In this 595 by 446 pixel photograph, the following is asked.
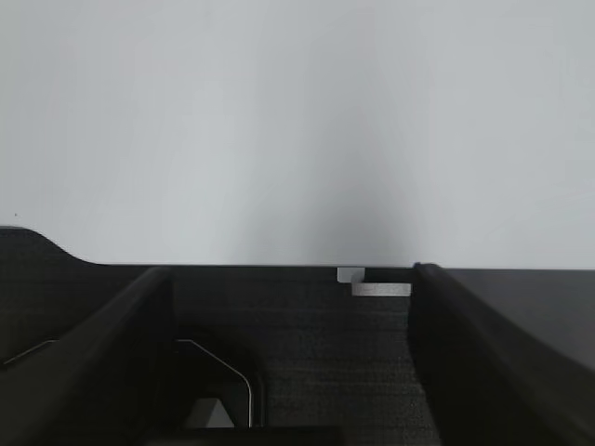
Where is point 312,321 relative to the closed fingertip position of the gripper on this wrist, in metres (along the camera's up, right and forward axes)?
(-0.259, 0.034, 1.007)

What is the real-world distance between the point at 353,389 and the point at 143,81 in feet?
3.180

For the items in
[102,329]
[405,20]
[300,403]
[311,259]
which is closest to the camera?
[102,329]

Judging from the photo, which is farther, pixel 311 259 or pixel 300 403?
pixel 300 403

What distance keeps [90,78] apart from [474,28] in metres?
0.292

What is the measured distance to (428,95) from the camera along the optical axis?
34.5 centimetres

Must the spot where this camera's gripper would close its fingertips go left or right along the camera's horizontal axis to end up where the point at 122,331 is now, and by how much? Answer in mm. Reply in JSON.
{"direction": "left", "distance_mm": 33}

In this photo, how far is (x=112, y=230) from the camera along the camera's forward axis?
321 mm

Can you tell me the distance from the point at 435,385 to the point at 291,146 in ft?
0.814

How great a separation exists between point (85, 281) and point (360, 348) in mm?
701

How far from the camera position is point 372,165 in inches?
13.17

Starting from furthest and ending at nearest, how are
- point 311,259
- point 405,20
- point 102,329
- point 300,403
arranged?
point 300,403 > point 405,20 > point 311,259 > point 102,329

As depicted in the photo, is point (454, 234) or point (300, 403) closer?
point (454, 234)

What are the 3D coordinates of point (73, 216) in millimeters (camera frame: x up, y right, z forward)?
(-8, -158, 321)

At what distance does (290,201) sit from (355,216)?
4.8cm

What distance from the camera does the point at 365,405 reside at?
1.101 m

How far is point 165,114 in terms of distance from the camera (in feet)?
1.102

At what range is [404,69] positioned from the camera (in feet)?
1.139

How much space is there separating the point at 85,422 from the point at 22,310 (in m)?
1.259

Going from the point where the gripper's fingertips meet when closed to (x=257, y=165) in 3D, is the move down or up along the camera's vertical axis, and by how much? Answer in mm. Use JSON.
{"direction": "up", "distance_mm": 55}

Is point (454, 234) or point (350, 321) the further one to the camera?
point (350, 321)

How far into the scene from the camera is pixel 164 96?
0.338m

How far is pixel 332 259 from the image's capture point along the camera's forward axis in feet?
1.057

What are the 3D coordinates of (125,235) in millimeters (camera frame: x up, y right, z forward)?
(-21, -122, 320)

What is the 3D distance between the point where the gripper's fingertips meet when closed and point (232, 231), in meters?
0.207

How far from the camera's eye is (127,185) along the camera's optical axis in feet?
1.071

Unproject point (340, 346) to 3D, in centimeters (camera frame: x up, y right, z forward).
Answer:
(-34.4, 10.1, 112.3)
